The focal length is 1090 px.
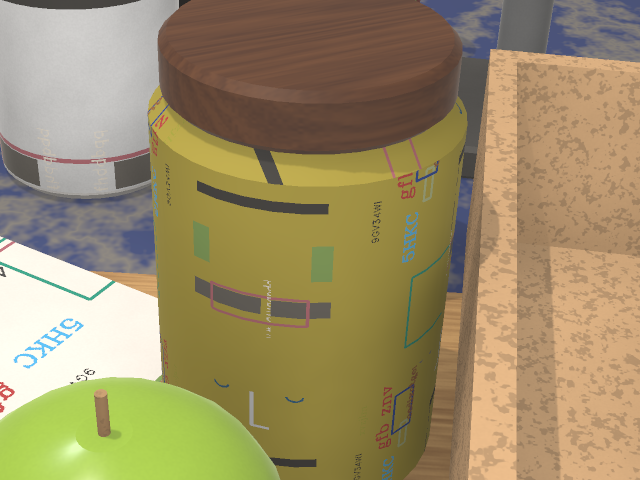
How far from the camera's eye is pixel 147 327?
35.9 cm

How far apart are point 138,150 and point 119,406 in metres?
0.21

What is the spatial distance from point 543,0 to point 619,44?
0.500 ft

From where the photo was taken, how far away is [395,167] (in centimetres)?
23.6

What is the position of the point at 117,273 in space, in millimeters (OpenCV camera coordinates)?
(-72, 12, 384)

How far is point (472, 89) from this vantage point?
0.49 meters

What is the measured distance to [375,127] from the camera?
230 millimetres

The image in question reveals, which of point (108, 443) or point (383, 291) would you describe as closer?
point (108, 443)

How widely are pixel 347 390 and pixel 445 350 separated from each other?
0.10 metres

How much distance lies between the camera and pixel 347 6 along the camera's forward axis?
0.27 m

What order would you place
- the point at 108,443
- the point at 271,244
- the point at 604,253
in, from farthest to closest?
1. the point at 604,253
2. the point at 271,244
3. the point at 108,443

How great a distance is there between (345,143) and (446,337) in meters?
0.14

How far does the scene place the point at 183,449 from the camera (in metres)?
0.21

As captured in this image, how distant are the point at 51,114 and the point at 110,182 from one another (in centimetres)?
3.5

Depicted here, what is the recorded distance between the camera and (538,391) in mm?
335

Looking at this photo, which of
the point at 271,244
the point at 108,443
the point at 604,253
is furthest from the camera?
the point at 604,253

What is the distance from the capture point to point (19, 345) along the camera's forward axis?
0.35 metres

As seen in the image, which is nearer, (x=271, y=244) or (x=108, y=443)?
(x=108, y=443)

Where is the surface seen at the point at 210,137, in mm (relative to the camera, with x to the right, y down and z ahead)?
(-24, -23, 238)

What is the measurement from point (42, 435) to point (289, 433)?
73 millimetres

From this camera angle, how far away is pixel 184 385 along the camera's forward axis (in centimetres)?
27.9

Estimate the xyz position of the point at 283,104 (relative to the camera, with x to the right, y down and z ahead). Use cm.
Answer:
(-0.8, -2.8, 22.4)
